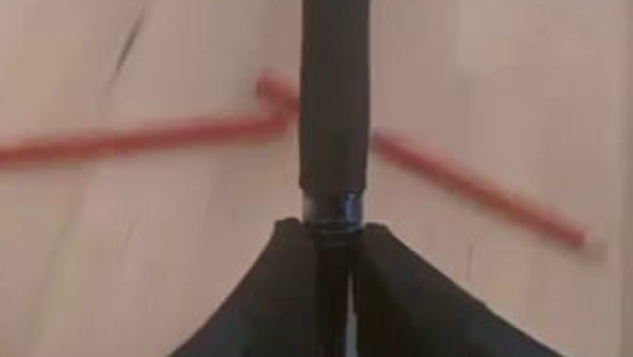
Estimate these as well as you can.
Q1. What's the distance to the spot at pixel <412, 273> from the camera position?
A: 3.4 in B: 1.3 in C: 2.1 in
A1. A

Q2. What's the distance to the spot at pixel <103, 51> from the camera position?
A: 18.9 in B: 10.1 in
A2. B

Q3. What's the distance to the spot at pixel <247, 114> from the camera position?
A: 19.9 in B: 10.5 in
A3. B

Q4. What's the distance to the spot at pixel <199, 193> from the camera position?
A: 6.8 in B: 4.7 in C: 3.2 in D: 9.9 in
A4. D

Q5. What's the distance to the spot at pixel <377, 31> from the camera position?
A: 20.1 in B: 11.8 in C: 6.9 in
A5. B

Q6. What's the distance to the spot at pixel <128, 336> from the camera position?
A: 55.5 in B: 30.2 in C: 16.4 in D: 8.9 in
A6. D

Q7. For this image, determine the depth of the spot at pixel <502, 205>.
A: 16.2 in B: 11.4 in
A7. B

